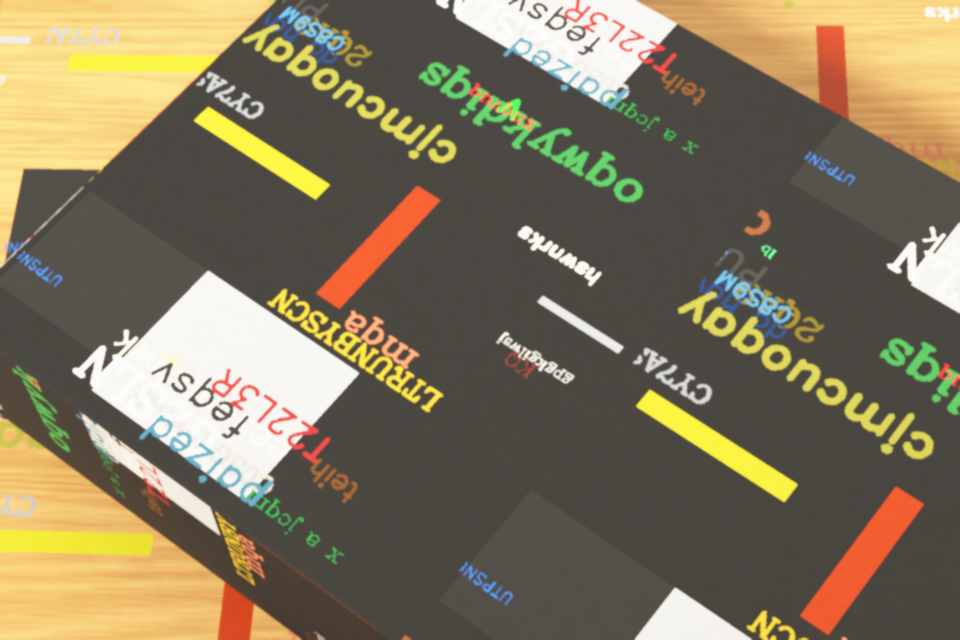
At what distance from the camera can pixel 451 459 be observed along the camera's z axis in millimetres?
506

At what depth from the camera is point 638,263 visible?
53.3 cm

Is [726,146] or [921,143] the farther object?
[921,143]

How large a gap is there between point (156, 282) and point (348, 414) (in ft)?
0.22

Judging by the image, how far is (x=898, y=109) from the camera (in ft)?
2.05

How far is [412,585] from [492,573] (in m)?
0.02

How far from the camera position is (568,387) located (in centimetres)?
51.5

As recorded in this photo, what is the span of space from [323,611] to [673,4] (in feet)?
0.82

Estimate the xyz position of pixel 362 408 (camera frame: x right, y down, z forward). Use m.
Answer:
(-0.030, 0.023, 0.515)

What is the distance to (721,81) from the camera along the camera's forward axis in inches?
22.16

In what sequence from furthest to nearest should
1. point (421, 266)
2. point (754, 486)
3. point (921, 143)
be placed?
point (921, 143)
point (421, 266)
point (754, 486)

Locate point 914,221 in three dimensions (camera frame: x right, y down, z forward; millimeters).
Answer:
(116, -26, 536)

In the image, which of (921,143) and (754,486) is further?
(921,143)

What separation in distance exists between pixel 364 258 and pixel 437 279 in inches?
0.82

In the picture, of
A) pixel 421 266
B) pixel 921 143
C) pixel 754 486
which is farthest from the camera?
pixel 921 143

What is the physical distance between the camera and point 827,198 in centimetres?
54.1

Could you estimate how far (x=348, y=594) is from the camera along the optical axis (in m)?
0.49

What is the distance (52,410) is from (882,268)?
22.3cm

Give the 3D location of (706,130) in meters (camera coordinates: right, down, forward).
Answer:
(0.062, -0.052, 0.554)

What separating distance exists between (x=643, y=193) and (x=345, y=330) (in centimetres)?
8.9

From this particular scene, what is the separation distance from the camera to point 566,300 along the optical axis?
52.8 centimetres

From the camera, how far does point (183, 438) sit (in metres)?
0.51
